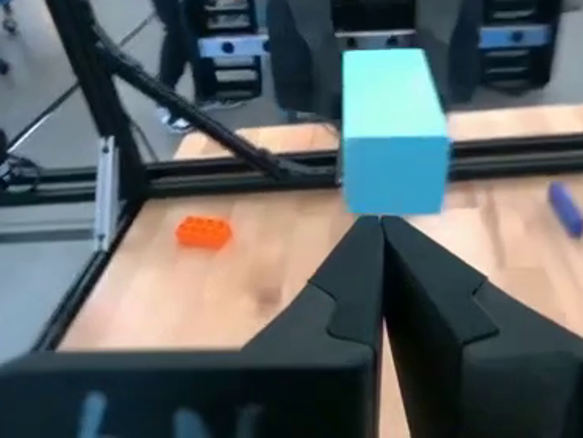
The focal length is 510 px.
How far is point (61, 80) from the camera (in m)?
3.458
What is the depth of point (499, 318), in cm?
6.3
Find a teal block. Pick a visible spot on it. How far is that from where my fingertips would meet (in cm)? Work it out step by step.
Where the fingertips would meet: pixel (387, 238), depth ≈ 10.9 cm
Teal block: pixel (394, 138), depth ≈ 13.9 cm
Forward = object depth − fingertip depth = 13.9 − 10.9 = 3.0 cm
Right of the fingertips ≈ 0.5 cm
Down from the fingertips ≈ -2.2 cm
Total distance = √(forward² + right² + down²) = √(3.0² + 0.5² + (-2.2)²) = 3.8 cm
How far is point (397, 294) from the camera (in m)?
0.088
